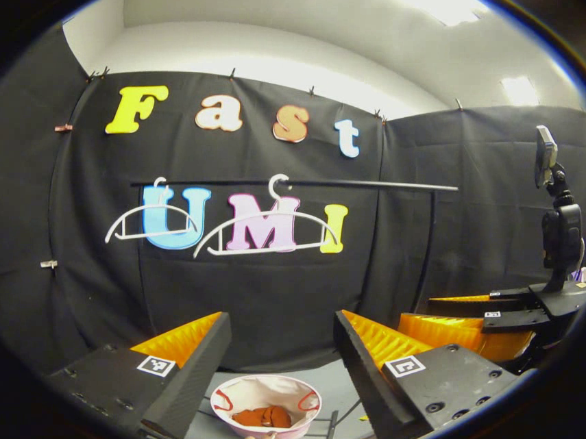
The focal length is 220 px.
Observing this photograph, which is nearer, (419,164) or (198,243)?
(198,243)

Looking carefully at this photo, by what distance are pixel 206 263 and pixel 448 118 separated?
1.805 metres

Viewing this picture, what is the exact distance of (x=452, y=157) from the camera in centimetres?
104.7

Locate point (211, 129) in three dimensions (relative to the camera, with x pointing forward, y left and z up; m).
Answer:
(0.934, 0.394, 0.498)

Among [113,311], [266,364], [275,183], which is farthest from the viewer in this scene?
[266,364]

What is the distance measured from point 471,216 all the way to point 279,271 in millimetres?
1149

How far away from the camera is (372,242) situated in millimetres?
1294

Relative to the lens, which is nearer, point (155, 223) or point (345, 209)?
point (155, 223)

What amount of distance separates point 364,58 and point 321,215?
2.021 meters

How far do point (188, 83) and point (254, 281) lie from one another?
124.4 cm

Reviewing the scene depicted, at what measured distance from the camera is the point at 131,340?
0.789 meters

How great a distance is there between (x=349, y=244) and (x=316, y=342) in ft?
2.478

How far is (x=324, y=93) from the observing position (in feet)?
4.095

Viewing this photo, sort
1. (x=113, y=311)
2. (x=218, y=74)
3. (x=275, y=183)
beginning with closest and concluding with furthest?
(x=275, y=183), (x=113, y=311), (x=218, y=74)

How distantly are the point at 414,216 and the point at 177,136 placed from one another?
133.3 centimetres

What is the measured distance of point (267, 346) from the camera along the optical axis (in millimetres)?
1089

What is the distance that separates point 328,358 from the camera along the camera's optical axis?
49.12 inches

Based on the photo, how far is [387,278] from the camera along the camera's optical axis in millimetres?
1195

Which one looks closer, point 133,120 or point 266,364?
point 133,120

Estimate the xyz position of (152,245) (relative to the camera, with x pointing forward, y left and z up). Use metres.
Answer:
(0.835, 0.630, -0.137)

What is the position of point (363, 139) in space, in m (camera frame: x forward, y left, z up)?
(1.265, -0.457, 0.578)

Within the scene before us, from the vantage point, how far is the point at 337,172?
47.34 inches

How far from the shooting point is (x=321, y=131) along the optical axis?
1156 millimetres
